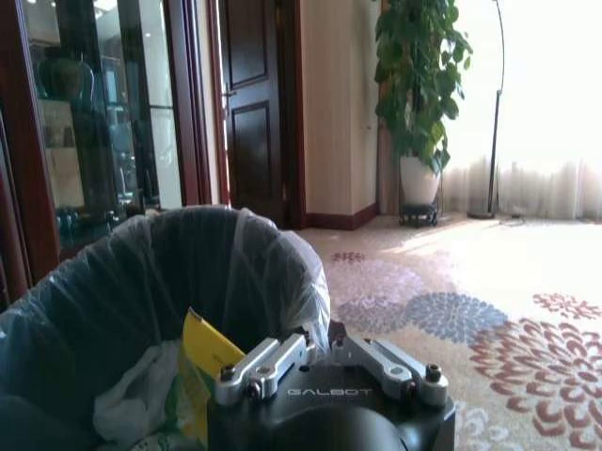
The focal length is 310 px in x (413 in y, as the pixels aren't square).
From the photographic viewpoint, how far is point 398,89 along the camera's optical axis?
2303 mm

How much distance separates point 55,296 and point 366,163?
2573 millimetres

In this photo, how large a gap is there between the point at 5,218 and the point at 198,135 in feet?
1.728

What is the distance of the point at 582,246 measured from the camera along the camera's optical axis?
178.2cm

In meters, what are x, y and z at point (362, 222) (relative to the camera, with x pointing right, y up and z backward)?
(0.501, 0.060, -2.606)

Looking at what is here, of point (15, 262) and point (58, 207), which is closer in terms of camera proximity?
point (15, 262)

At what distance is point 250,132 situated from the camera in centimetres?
267.6

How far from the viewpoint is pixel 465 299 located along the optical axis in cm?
128.0

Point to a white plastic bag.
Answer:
(133, 399)

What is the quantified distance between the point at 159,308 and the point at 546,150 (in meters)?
3.069

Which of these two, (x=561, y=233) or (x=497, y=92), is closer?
(x=561, y=233)

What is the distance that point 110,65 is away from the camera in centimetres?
83.9

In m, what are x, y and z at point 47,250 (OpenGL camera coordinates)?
(-0.572, -0.032, -0.677)

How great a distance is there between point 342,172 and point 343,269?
0.894m

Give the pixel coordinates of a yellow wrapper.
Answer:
[209, 362]

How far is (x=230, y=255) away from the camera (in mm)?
244

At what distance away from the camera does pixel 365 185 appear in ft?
8.699

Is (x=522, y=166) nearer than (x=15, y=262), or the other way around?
(x=15, y=262)

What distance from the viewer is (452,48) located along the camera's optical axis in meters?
2.281
